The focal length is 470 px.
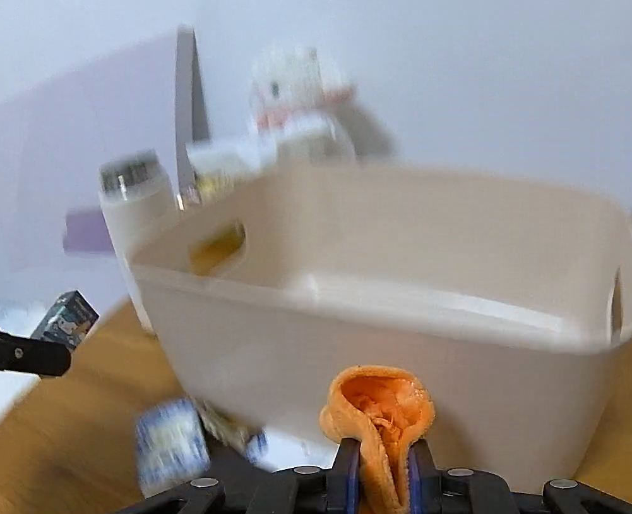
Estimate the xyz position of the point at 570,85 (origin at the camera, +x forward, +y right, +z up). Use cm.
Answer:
(51.7, 31.3, 23.6)

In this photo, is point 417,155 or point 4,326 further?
point 4,326

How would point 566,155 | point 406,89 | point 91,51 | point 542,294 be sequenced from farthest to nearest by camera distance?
point 91,51
point 406,89
point 566,155
point 542,294

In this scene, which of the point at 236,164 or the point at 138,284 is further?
the point at 236,164

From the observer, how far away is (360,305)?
1.311ft

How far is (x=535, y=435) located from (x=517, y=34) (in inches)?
20.78

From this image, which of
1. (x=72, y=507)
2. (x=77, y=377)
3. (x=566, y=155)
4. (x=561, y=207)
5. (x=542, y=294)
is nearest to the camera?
(x=72, y=507)

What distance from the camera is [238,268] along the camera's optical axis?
38.9 cm

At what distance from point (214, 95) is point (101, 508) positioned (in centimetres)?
65.8

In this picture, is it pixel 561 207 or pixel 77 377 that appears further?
pixel 77 377

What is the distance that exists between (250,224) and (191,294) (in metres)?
0.17

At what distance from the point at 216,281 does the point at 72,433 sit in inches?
6.61

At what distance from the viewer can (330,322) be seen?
194 millimetres

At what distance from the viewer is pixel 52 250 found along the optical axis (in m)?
0.95

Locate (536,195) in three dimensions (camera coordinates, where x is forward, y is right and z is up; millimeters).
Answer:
(316, 158, 50)

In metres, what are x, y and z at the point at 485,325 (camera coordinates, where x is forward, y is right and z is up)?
(0.345, 0.131, -0.051)

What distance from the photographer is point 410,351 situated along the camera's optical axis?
0.18 metres

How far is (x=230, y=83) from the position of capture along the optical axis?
728 millimetres

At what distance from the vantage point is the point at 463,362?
174 millimetres

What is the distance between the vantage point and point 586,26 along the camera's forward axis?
1.552 ft

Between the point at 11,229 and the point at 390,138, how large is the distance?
951 mm

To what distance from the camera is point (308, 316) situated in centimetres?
19.9

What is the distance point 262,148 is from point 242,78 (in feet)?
0.78
